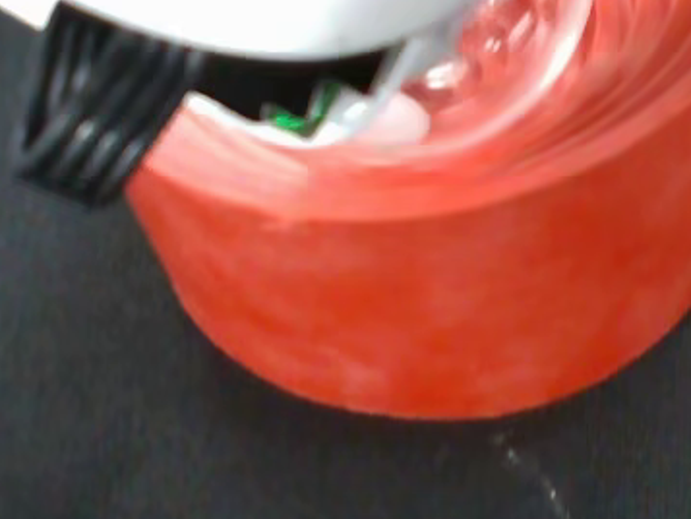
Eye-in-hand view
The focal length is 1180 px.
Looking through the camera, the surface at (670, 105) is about 127 mm away.
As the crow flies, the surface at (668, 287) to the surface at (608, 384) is 16 mm.
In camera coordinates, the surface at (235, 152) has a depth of 144 mm.
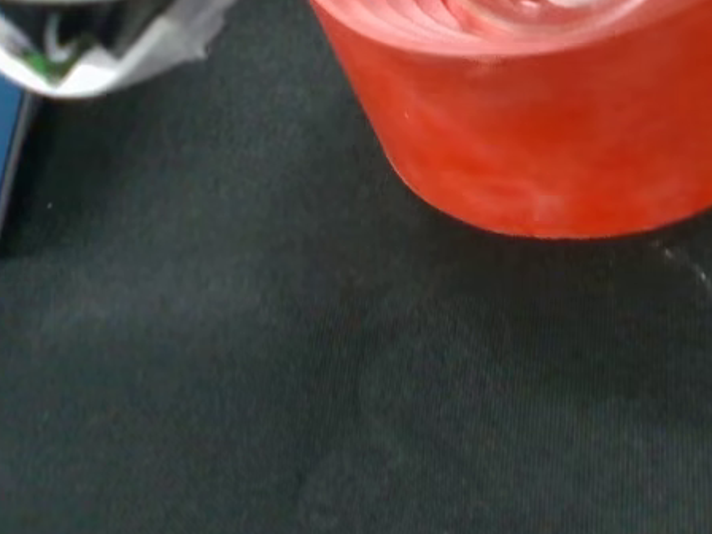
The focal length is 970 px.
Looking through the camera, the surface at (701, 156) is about 159 mm away.
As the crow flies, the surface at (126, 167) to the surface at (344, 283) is 67 mm.
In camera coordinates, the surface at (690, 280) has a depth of 163 mm.
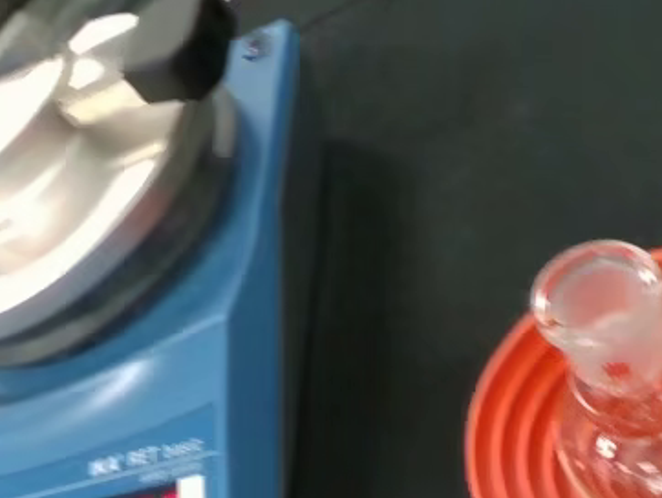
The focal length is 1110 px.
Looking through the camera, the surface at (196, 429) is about 325 mm away.
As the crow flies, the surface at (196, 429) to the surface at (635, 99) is 191 mm.
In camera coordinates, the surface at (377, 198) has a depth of 432 mm.
